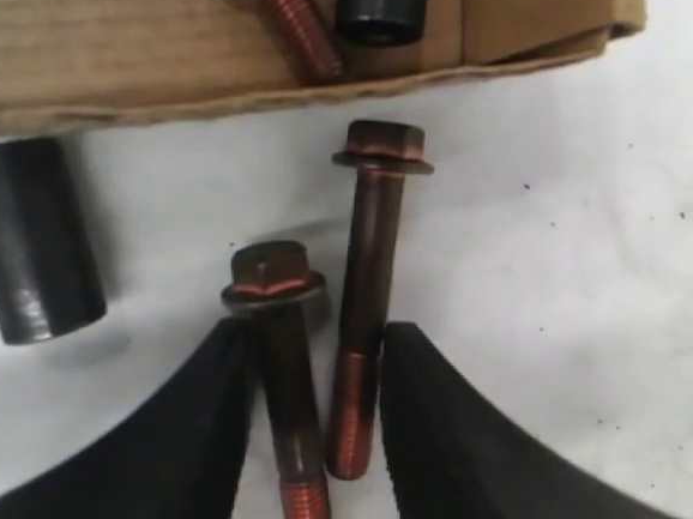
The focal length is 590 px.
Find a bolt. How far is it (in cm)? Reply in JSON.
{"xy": [273, 278], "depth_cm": 11.1}
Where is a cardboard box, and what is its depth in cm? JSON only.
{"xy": [52, 36], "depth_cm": 11.2}
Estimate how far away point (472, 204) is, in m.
0.134
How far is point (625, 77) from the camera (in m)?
0.141
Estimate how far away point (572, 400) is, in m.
0.142
